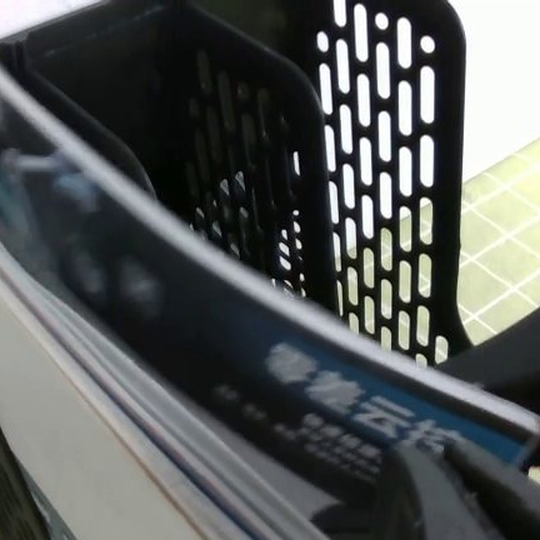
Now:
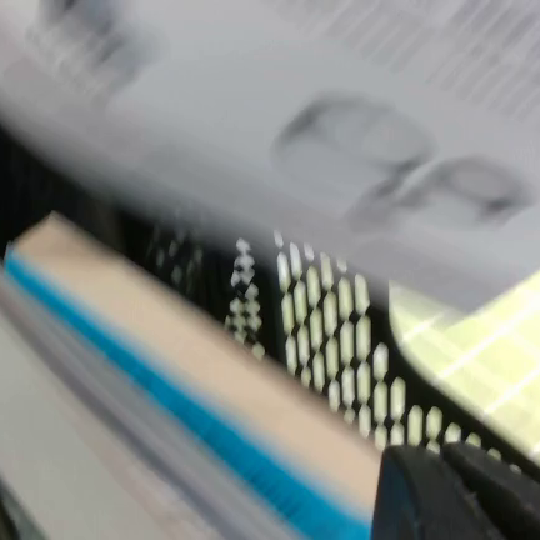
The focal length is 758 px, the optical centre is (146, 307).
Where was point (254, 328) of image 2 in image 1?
hidden
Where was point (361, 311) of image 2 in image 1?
[417, 290]
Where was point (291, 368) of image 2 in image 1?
hidden
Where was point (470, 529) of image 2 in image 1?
on the gripper
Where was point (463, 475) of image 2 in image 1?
on the gripper
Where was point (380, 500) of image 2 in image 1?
on the gripper
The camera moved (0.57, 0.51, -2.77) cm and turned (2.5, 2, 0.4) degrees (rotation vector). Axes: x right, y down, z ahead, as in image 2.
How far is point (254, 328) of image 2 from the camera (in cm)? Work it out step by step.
Match in image 1: hidden, so can't triangulate
Estimated depth ≈ 50.8 cm
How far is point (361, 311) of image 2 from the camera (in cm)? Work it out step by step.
Match in image 1: (417, 290)
Lens distortion: small
Corrected for the turn = (417, 290) rotated by (-2.5, -2, -0.4) degrees = (387, 321)
Parallax in x = 387 - 361 = 26 px
Pixels from centre = 387 - 146 = 241 px
Depth = (focal length * move right - pixels from centre * move ahead) / parallax = (758 * 0.57 - 241 * (-2.77)) / 26 = (432.06 - (-667.57)) / 26 = 1099.63 / 26 = 42.3 cm
